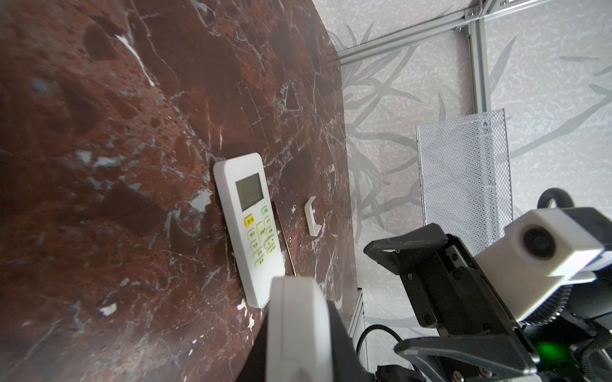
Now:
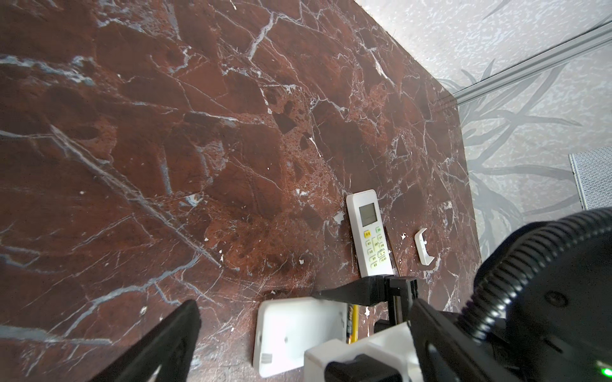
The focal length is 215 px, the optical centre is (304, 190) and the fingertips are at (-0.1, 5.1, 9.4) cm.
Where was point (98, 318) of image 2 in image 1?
out of view
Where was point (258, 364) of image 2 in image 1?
out of view
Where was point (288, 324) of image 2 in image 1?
out of view
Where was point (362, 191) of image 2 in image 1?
[242, 156]
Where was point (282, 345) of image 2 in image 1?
out of view
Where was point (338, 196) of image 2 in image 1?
[199, 164]
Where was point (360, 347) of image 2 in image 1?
out of view
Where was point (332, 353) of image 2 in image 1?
out of view
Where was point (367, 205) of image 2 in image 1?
[249, 177]
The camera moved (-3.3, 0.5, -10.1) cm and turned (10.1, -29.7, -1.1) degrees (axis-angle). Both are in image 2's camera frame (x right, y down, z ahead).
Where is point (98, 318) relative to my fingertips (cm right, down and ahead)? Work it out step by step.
Same point in image 1: out of view, so can't triangulate
Depth: about 13.5 cm
Right of the camera: about -13.0 cm
Down from the camera: about 7.6 cm
From the fingertips = (right, down, depth) - fingertips = (-13.0, 7.6, 13.5) - (-0.1, 5.1, 9.4) = (-12.9, 2.5, 4.1) cm
Would the fingertips close on that exact spot? no
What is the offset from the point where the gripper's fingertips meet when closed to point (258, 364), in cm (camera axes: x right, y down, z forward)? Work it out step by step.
Same point in image 1: out of view, so can't triangulate
Depth: about 17.9 cm
Right of the camera: about -3.9 cm
Down from the camera: about 13.6 cm
From the fingertips = (right, down, depth) - fingertips = (-3.9, 13.6, 17.9) - (-0.1, 5.1, 9.4) = (-3.8, 8.5, 8.5) cm
Would the fingertips close on that exact spot? no
